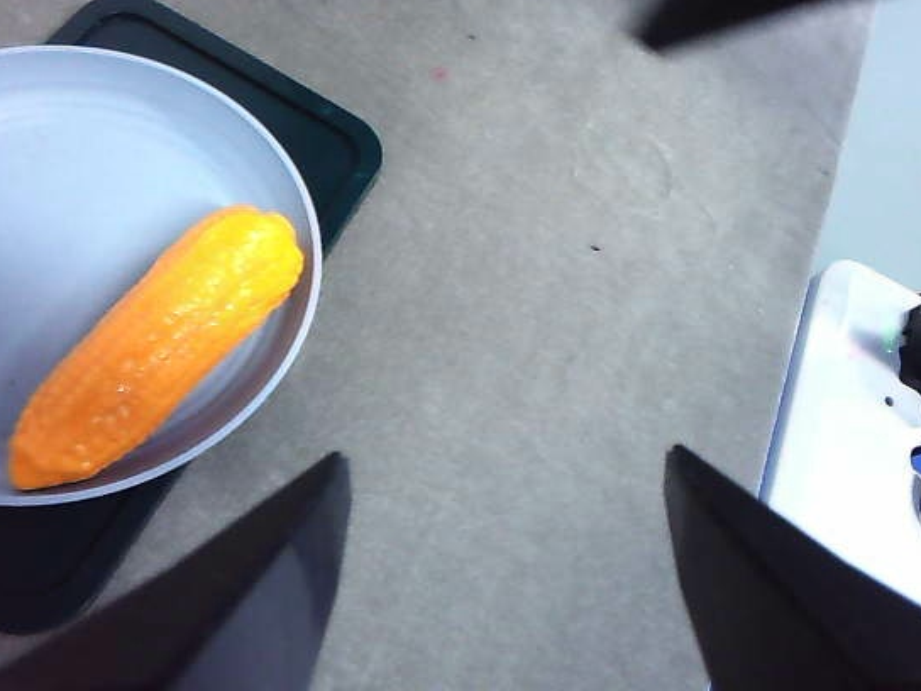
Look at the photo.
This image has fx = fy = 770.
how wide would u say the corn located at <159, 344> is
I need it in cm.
4.4 cm

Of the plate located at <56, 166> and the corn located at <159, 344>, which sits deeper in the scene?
the plate

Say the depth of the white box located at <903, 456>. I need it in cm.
43.3 cm

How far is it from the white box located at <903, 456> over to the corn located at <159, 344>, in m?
0.387 m

